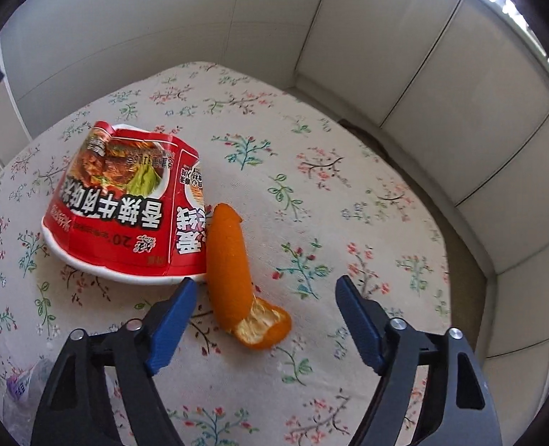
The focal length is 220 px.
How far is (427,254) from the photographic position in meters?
0.193

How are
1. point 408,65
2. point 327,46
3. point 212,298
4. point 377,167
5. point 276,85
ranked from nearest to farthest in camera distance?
point 212,298
point 377,167
point 408,65
point 327,46
point 276,85

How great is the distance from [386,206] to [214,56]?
1.781 ft

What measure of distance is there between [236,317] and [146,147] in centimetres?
10.8

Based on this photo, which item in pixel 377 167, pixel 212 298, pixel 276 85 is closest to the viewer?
pixel 212 298

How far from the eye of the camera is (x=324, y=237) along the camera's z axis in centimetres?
16.2

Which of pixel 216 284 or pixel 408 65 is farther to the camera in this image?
pixel 408 65

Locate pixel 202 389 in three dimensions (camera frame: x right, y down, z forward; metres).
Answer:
(-0.043, 0.102, 0.100)

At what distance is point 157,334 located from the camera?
6.2 cm

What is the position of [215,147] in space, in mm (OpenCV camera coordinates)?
(-50, -64, 173)

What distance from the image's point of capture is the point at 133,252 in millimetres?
96

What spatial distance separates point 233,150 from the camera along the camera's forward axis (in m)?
0.176

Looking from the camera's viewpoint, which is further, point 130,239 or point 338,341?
point 338,341

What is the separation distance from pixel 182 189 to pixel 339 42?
759 millimetres

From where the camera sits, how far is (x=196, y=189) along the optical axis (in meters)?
0.132

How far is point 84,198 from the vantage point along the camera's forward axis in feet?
0.278

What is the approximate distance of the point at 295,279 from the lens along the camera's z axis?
0.143 m

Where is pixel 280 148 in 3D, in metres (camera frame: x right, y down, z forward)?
(0.005, -0.067, 0.192)

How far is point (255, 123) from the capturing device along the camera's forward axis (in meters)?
0.200

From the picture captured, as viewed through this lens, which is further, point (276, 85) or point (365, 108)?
point (276, 85)

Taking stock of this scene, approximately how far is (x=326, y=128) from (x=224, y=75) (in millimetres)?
162

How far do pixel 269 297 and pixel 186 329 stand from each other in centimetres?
5.8

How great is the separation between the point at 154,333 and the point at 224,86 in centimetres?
26.9
